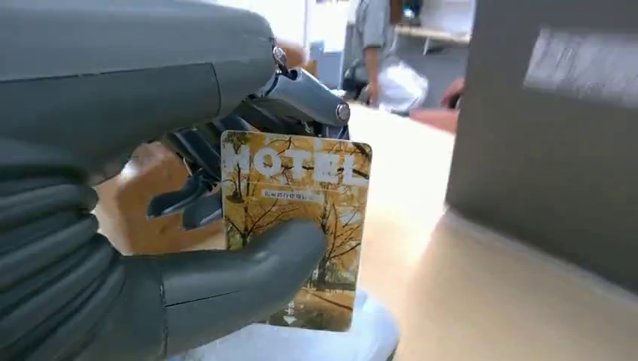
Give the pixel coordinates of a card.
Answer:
[296,213]

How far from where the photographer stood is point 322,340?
0.168 m
